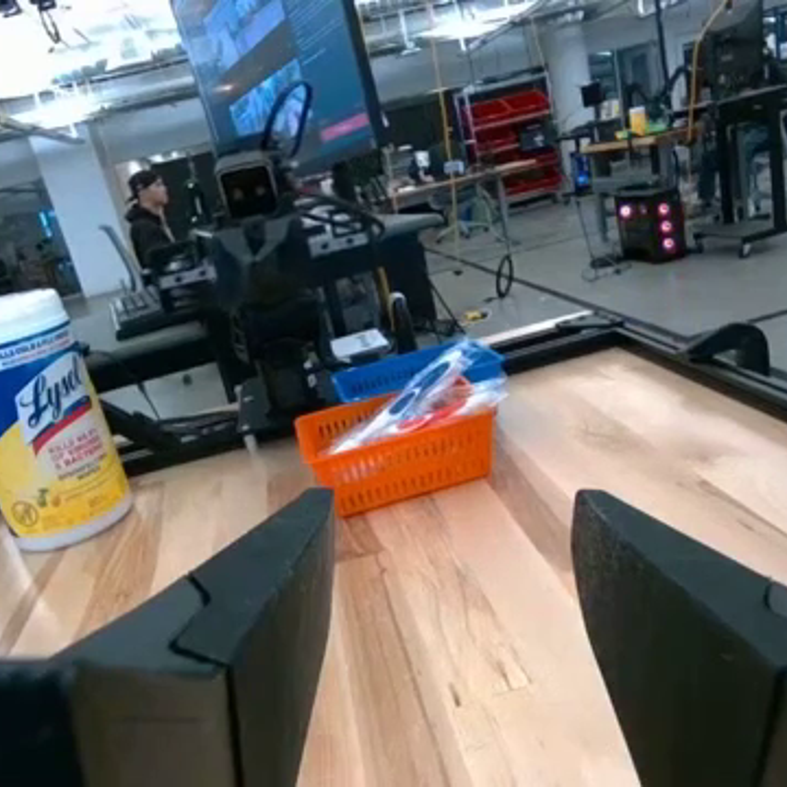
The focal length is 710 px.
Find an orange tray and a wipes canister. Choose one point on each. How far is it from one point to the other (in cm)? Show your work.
Orange tray: pixel (438, 457), depth ~ 52.8 cm
Wipes canister: pixel (5, 353), depth ~ 55.7 cm
Offset in the image plane ~ 34.7 cm
Depth offset = 55.7 - 52.8 = 2.9 cm
Straight-line distance = sqrt(offset in the image plane**2 + depth offset**2) = sqrt(34.7**2 + 2.9**2) = 34.8 cm
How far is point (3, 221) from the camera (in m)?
4.715
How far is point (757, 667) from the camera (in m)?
0.061
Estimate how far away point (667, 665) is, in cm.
7.6
